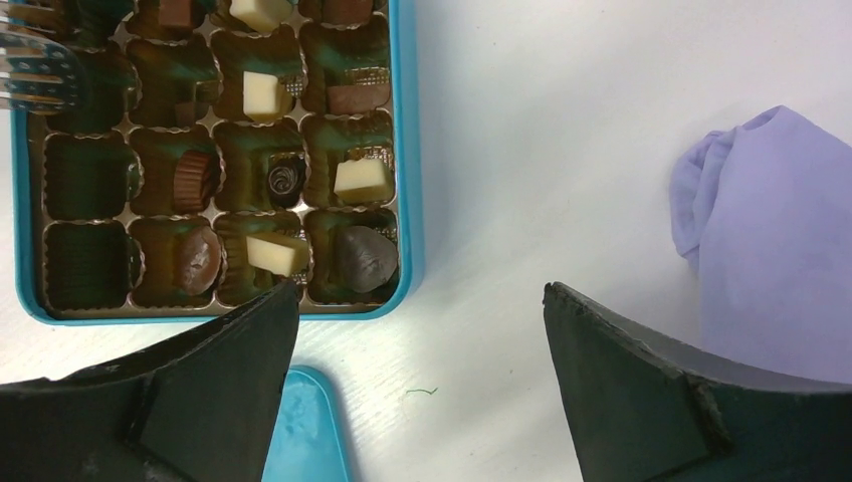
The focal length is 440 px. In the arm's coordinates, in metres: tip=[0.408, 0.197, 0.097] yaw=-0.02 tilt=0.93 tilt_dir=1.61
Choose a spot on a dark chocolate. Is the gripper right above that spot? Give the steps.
Dark chocolate: at (365, 250)
Spot straight below the gripper: (432, 279)
Error right in the image ≈ -0.032 m
Error up in the image ≈ 0.015 m
Image right, in the arm's axes = (cos(yaw), sin(yaw)) = (cos(-0.02), sin(-0.02)) = (1.000, -0.020)
Image up, in the arm's axes = (-sin(yaw), cos(yaw)) = (0.020, 1.000)
Move = error right × image right + error up × image up = -0.032 × (1.000, -0.020) + 0.015 × (0.020, 1.000) = (-0.032, 0.016) m
Goal = tip + move = (0.408, 0.197) + (-0.032, 0.016) = (0.376, 0.213) m
Length of the move = √((-0.032)² + 0.016²) = 0.036 m
Lined up (within 0.02 m)? 0.036 ≥ 0.02, so no
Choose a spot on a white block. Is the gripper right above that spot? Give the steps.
White block: at (279, 255)
Spot straight below the gripper: (432, 279)
Error right in the image ≈ -0.075 m
Error up in the image ≈ 0.012 m
Image right, in the arm's axes = (cos(yaw), sin(yaw)) = (cos(-0.02), sin(-0.02)) = (1.000, -0.020)
Image up, in the arm's axes = (-sin(yaw), cos(yaw)) = (0.020, 1.000)
Move = error right × image right + error up × image up = -0.075 × (1.000, -0.020) + 0.012 × (0.020, 1.000) = (-0.075, 0.013) m
Goal = tip + move = (0.408, 0.197) + (-0.075, 0.013) = (0.333, 0.210) m
Length of the move = √((-0.075)² + 0.013²) = 0.076 m
Lined up (within 0.02 m)? 0.076 ≥ 0.02, so no
